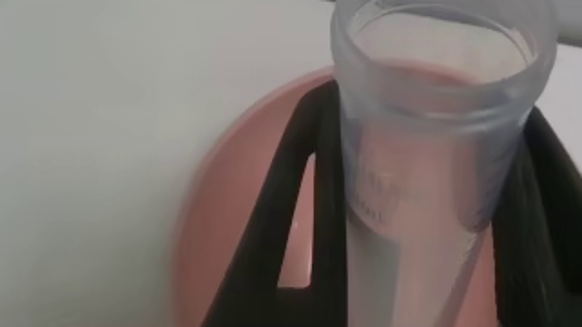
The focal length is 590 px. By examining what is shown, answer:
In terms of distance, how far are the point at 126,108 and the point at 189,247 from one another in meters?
0.112

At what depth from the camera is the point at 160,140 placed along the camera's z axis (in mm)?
291

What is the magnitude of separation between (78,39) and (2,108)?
48 millimetres

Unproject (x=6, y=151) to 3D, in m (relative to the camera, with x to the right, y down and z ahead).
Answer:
(-0.131, -0.006, 0.292)

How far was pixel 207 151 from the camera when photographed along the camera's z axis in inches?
11.34

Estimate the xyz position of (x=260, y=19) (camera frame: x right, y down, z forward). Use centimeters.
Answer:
(-1.5, -7.4, 30.4)

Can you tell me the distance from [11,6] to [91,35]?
4.4 centimetres

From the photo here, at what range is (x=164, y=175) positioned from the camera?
287 mm

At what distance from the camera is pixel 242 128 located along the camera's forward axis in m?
0.222

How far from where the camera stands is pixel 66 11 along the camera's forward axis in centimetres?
30.9

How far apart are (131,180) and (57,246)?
0.042 m

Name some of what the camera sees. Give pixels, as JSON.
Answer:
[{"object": "pink bowl", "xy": [225, 235]}, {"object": "clear test tube", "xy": [436, 162]}]

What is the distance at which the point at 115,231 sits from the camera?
0.281 meters

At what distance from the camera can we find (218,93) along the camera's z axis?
0.971 feet

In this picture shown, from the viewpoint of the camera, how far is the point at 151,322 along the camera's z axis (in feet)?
0.887
